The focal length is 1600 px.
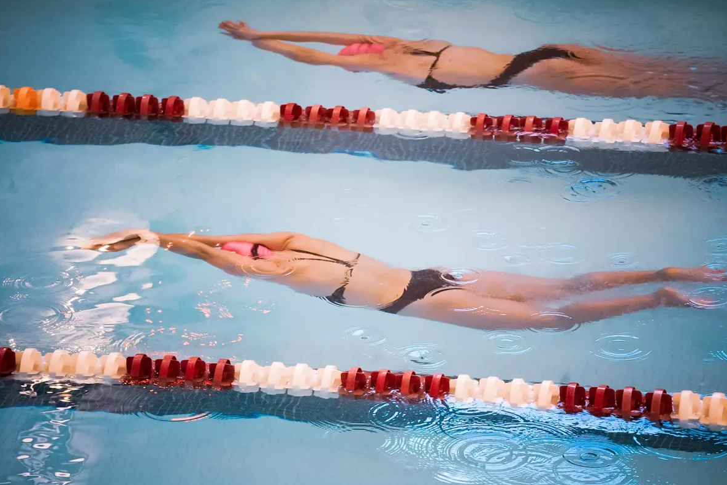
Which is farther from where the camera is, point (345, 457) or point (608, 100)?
point (608, 100)

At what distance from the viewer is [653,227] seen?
702 centimetres

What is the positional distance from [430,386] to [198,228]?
1.69 metres

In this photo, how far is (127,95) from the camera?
816 centimetres

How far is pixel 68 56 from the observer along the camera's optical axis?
872 centimetres

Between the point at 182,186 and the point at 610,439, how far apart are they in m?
2.73

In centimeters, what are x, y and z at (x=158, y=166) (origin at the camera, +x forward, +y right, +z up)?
(768, -99, 37)

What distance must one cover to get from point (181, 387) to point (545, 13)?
4.15m

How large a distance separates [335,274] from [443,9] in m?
3.03

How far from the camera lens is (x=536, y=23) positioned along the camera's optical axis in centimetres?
906

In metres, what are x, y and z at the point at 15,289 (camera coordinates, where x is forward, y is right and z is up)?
(6.50, -1.42, -0.19)

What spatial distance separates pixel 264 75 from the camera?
8.64m

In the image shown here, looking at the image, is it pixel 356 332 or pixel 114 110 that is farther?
pixel 114 110

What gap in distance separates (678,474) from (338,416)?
4.07 feet

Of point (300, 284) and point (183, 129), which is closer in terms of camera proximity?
point (300, 284)

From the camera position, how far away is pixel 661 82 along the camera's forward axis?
8351 millimetres

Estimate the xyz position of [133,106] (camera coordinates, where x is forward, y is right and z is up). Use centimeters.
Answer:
(819, -118, 69)

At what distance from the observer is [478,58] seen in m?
8.69

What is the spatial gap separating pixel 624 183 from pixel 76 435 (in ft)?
10.1

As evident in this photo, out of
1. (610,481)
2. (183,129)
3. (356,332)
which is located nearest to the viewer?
(610,481)

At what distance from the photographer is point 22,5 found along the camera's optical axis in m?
9.31

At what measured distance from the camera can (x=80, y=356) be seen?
604 cm

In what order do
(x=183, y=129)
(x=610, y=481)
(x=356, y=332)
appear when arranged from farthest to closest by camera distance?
1. (x=183, y=129)
2. (x=356, y=332)
3. (x=610, y=481)
